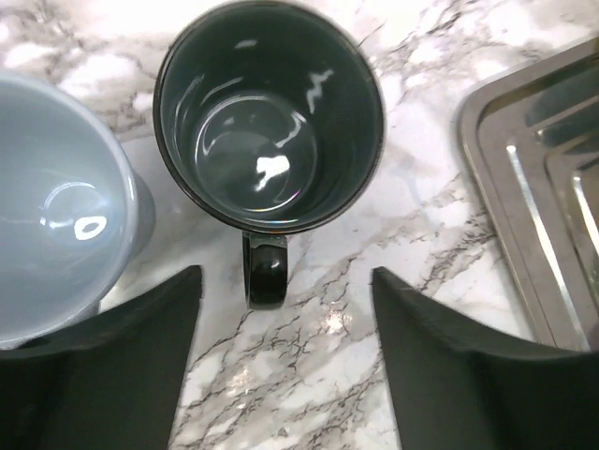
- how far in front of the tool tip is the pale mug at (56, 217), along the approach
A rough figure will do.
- 48 mm
